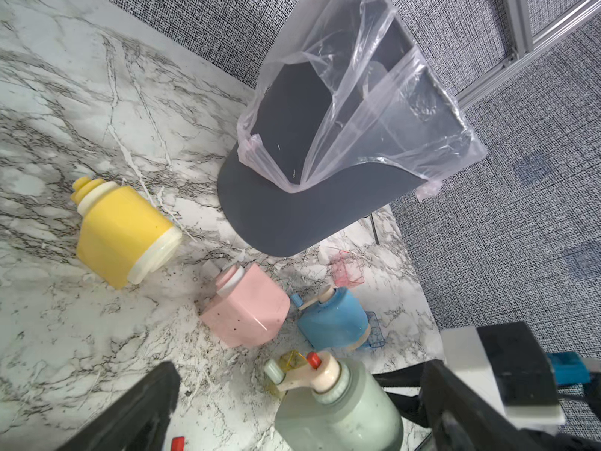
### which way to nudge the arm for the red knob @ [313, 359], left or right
Hmm, right.

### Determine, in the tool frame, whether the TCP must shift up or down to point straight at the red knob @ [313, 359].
Shift down.

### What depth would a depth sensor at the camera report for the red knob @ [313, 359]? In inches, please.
Close to 7.5 in.

